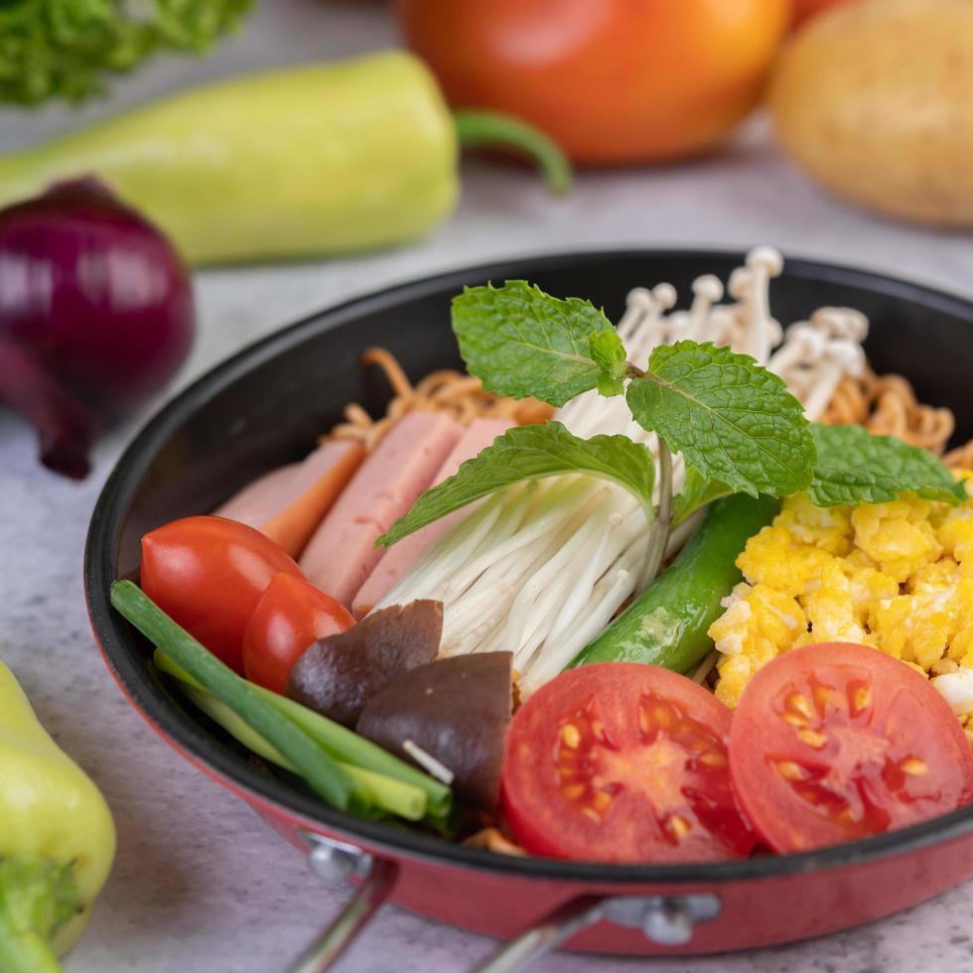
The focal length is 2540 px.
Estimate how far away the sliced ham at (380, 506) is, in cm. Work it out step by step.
Endpoints: (438, 410), (319, 588)
Physical size: about 3.6 cm
Apparent size = sqrt((438 - 319)^2 + (588 - 410)^2) = 214 px
Depth = focal length * physical size / apparent size = 2540 * 3.6 / 214 = 42.7 cm
